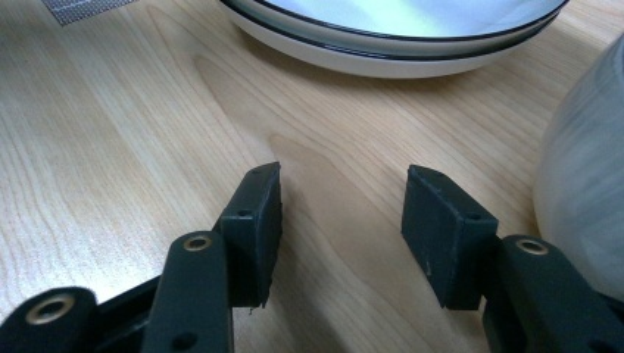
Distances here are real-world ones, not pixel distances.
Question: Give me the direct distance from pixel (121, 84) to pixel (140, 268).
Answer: around 8.4 cm

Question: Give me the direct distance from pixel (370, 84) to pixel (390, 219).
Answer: around 6.7 cm

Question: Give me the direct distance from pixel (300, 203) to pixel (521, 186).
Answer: around 8.6 cm

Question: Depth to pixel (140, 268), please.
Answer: around 9.9 cm

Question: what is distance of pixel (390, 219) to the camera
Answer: around 11.3 cm

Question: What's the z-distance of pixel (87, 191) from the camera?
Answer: around 11.1 cm

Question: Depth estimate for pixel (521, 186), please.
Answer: around 12.3 cm

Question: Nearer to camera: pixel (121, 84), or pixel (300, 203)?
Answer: pixel (300, 203)

